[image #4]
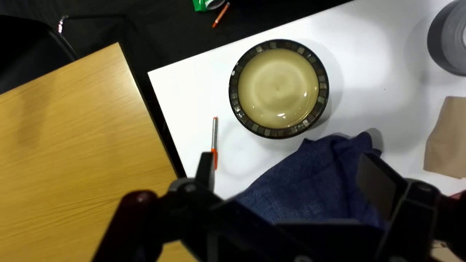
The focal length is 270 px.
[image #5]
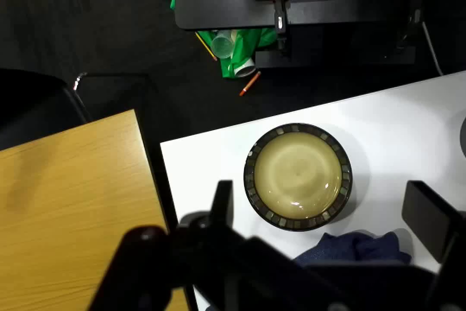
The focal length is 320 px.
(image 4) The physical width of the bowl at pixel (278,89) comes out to 21 cm.
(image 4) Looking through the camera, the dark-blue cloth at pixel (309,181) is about 60 cm away.
